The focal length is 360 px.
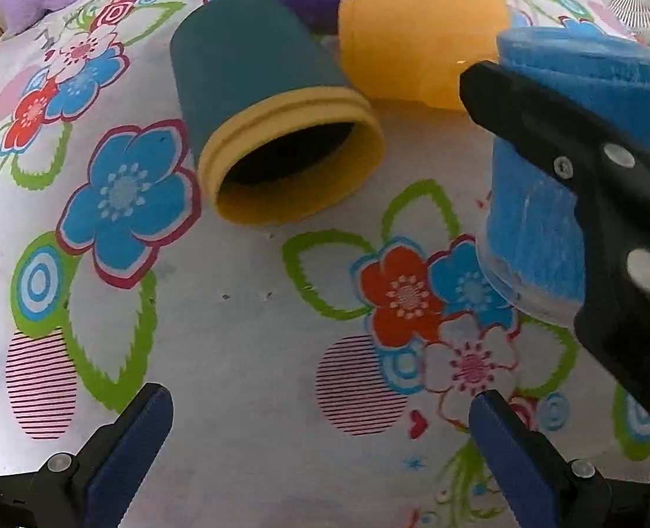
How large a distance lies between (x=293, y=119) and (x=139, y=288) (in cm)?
9.9

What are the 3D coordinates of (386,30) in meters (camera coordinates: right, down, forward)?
(0.025, -0.095, 0.123)

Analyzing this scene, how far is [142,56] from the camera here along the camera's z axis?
194 mm

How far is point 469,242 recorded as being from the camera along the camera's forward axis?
0.144 m

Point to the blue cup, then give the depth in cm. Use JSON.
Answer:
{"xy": [531, 212], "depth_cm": 9.1}

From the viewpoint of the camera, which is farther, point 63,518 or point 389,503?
point 389,503

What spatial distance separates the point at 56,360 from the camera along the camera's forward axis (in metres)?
0.133

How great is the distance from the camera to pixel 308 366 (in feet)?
0.429

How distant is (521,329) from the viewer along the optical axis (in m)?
0.132

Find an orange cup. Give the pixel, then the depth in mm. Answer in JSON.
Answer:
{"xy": [421, 46], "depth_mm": 121}

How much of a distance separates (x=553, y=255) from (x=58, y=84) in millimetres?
323

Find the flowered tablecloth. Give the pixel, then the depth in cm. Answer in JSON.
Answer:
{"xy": [210, 345], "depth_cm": 13.4}

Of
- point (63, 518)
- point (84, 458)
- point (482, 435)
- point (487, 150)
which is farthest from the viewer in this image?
point (487, 150)

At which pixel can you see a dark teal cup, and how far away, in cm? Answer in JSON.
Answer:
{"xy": [257, 99], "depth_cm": 10.1}

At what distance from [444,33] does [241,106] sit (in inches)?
3.35

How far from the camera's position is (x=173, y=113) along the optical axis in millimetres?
173

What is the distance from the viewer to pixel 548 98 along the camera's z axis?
6.4 centimetres

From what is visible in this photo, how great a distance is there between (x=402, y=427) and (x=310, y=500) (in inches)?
1.79

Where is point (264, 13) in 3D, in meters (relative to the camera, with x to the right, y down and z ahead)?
(-0.025, -0.107, 0.125)

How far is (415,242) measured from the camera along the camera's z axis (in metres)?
0.145

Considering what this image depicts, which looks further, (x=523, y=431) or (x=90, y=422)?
(x=90, y=422)
